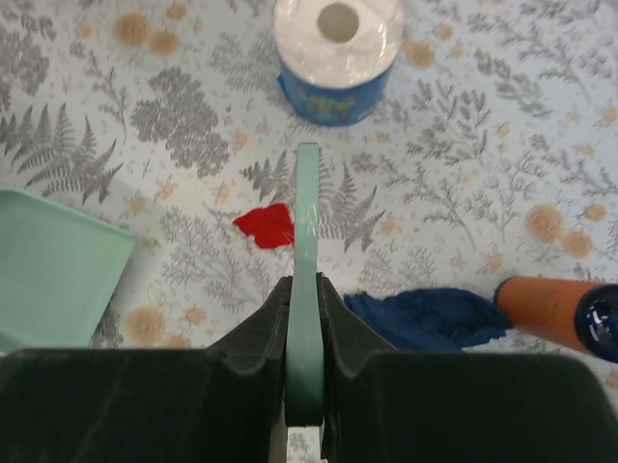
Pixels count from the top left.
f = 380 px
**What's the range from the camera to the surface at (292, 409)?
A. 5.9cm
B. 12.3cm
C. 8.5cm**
C. 8.5cm

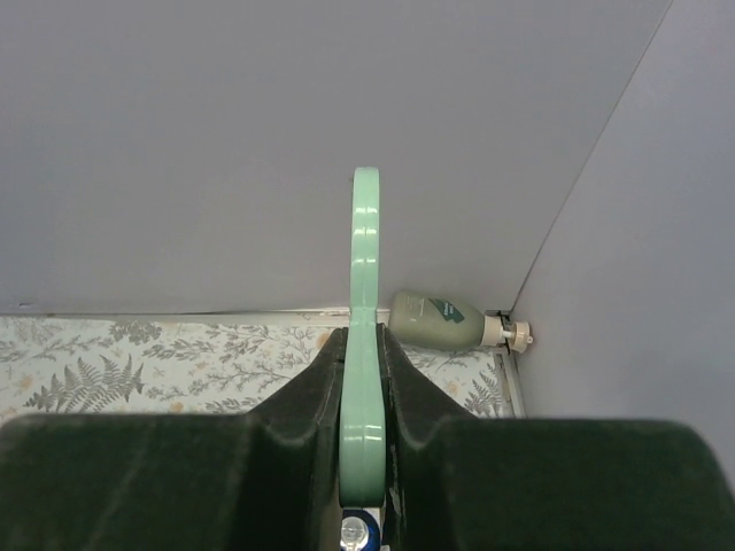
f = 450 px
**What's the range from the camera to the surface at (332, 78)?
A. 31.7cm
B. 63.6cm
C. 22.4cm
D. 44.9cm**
D. 44.9cm

